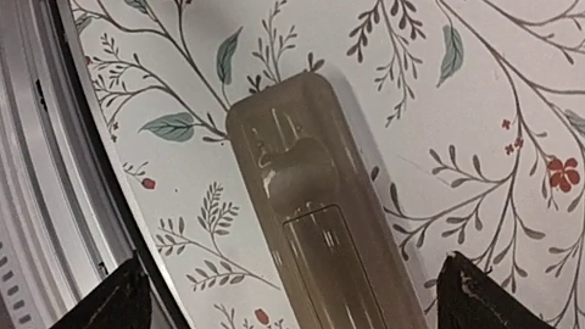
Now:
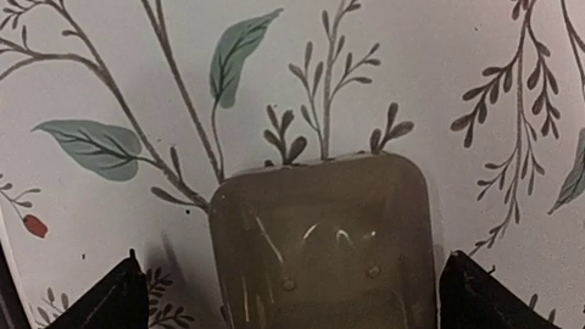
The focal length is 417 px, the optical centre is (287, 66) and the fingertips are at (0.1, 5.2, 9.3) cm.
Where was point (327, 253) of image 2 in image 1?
[277, 130]
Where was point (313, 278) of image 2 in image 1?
[273, 143]
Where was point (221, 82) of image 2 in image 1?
[222, 72]
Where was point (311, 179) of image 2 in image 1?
[262, 97]
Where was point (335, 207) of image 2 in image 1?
[275, 105]
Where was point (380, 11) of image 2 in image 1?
[291, 8]
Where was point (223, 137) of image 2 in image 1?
[230, 99]
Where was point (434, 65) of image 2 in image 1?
[327, 24]
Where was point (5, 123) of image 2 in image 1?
[123, 134]
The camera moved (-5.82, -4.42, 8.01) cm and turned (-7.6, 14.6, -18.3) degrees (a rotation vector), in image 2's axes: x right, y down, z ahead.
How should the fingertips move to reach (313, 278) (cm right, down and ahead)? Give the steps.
In image 1: (273, 143)
Lens distortion: significant, but it mostly cancels in the depth
Without the rotation = (273, 143) rotated by (7.6, -14.6, 18.3) degrees = (150, 64)
Shift in y = 64 - 278 = -214 px
Pixels from centre = 64 - 66 = -2 px
Depth = (focal length · move down - pixels from centre · move ahead) / shift = (417 · (-4.42) - (-2) · 8.01) / (-214) = (-1843.14 - (-16.02)) / (-214) = -1827.12 / (-214) = 8.5 cm
Right of the camera ≈ 0.6 cm
Down from the camera ≈ 4.7 cm
From the fingertips = (right, down, depth) - fingertips = (0.6, 4.7, 8.5) - (0.1, 5.2, 9.3) = (0.5, -0.5, -0.8) cm
Between the fingers? yes
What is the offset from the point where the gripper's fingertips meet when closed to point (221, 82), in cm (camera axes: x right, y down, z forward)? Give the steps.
In image 1: (222, 72)
Lens distortion: small
Without the rotation = (222, 72) rotated by (7.6, -14.6, 18.3) degrees = (117, -25)
Shift in y = -25 - 82 = -107 px
Pixels from centre = -25 - 66 = -91 px
Depth = (focal length · move down - pixels from centre · move ahead) / shift = (417 · (-4.42) - (-91) · 8.01) / (-107) = (-1843.14 - (-728.91)) / (-107) = -1114.23 / (-107) = 10.4 cm
Right of the camera = (x - centre x) · depth / focal length = (221 - 287) · 10.4 / 417 = -1.6 cm
Down from the camera = (y - centre y) · depth / focal length = (82 - 66) · 10.4 / 417 = 0.4 cm
From the fingertips = (right, down, depth) - fingertips = (-1.6, 0.4, 10.4) - (0.1, 5.2, 9.3) = (-1.7, -4.8, 1.1) cm
Between the fingers? no
